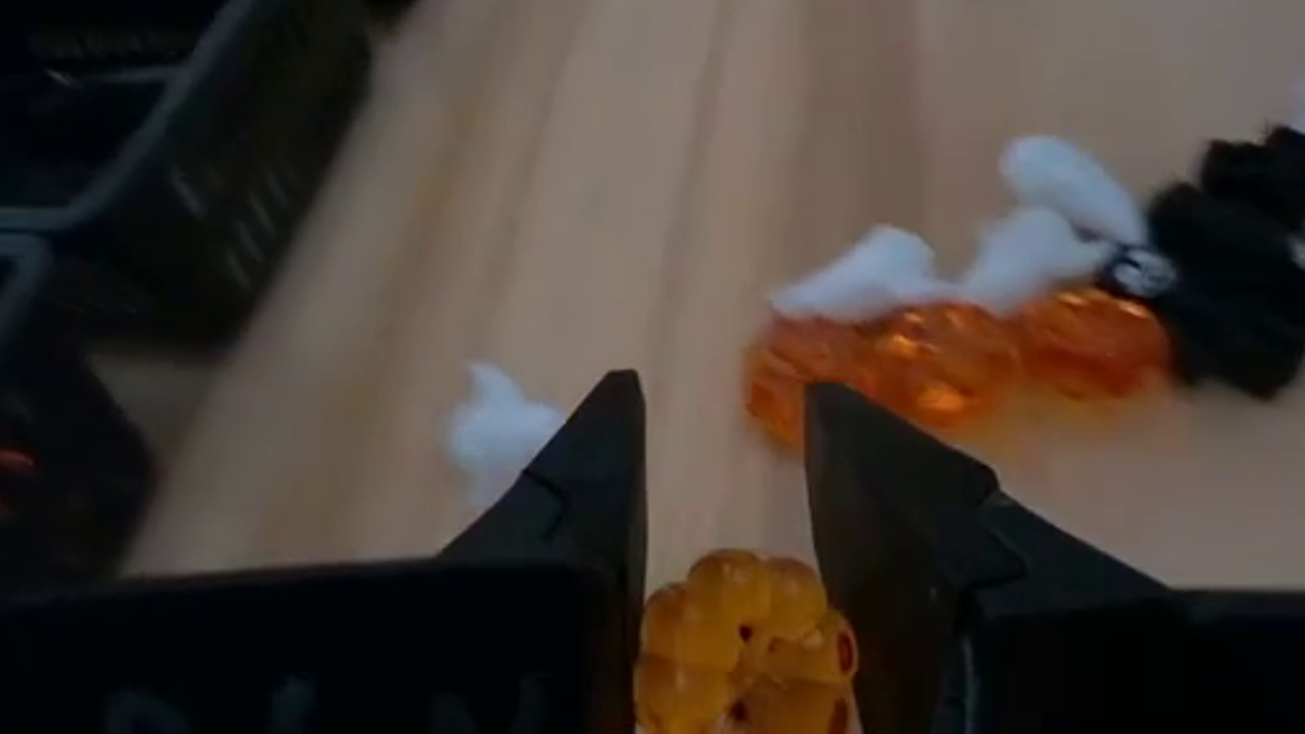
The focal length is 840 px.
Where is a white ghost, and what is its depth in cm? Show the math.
Pixel: (1055, 177)
Edges: (1002, 155), (1141, 212)
Size in the image = sqrt((1141 - 1002)**2 + (212 - 155)**2) = 150 px
Real size ~ 2.7 cm
Distance from the camera = focal length * real size / size in the image = 840 * 2.7 / 150 = 15.1 cm
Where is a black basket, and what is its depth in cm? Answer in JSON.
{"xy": [117, 21], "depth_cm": 23.5}
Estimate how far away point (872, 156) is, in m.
0.180
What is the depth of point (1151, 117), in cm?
17.7
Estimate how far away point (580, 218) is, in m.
0.182
